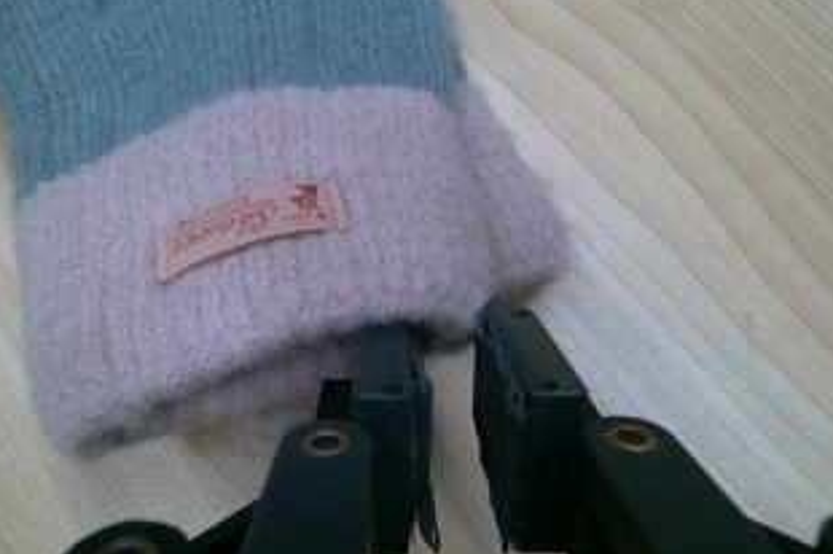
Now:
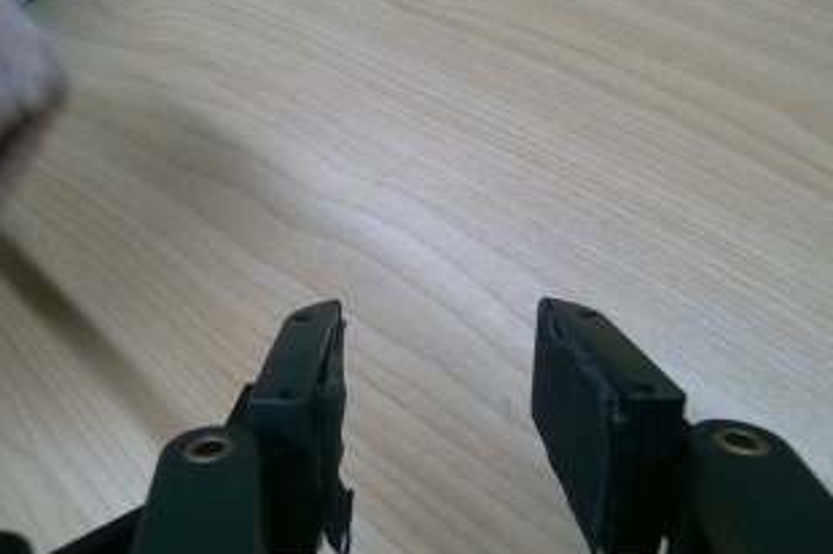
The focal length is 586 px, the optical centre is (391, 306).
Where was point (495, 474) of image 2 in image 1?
[724, 397]
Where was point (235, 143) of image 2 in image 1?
out of view
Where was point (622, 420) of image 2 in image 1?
on the gripper
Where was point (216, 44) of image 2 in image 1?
out of view
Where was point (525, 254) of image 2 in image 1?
[798, 155]
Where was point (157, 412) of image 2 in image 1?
hidden
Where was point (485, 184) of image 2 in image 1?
[764, 56]
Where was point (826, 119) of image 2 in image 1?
out of view
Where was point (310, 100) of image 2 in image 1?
out of view
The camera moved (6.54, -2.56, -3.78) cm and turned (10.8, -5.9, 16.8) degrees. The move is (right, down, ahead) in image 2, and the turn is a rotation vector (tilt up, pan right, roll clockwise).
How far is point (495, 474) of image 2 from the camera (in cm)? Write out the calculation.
In image 1: (724, 397)
Lens distortion: small
Without the rotation = (724, 397) rotated by (-10.8, 5.9, -16.8) degrees = (852, 401)
Parallax in x = 852 - 495 = 357 px
Pixels from centre = 852 - 391 = 461 px
Depth = (focal length · move right - pixels from centre · move ahead) / parallax = (586 · 6.54 - 461 · (-3.78)) / 357 = (3832.44 - (-1742.58)) / 357 = 5575.02 / 357 = 15.6 cm
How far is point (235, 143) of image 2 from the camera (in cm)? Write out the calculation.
In image 1: out of view, so can't triangulate
Estimated depth ≈ 22.1 cm
